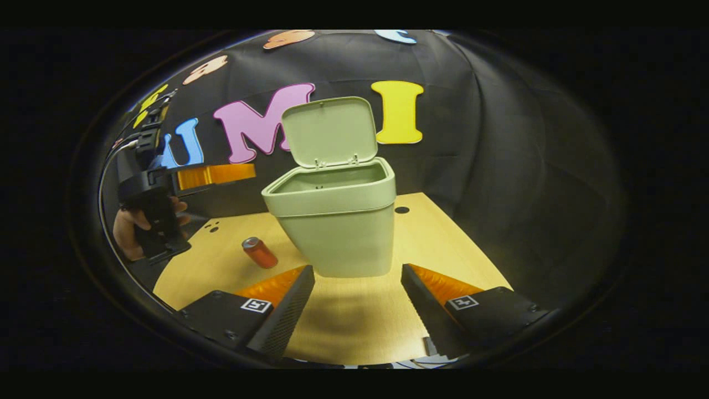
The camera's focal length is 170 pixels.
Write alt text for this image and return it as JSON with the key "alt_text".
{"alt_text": "Wide-angle gripper view of an open pale green bin and a red can on a wooden table, in front of a black cloth with colourful letters."}
camera to the garbage bin at x=338, y=221 distance pls
Use a full sentence.
The estimated depth of the garbage bin at x=338, y=221 from the camera is 243 mm.
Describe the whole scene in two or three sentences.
A pale green bin with its lid raised stands on a light wooden table, with a red can lying to its left. Two black and orange gripper fingers reach in from the bottom, and a hand with another black and orange device is visible on the left. Behind the table hangs a dark cloth decorated with colourful letters, including a blue U, a pink M and a yellow I.
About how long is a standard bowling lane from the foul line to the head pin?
It is 60 feet long, or about 18 metres.
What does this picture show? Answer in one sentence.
A fisheye view from a gripper shows an open green bin and a red can on a light wooden table, with colourful letters on a dark cloth behind.
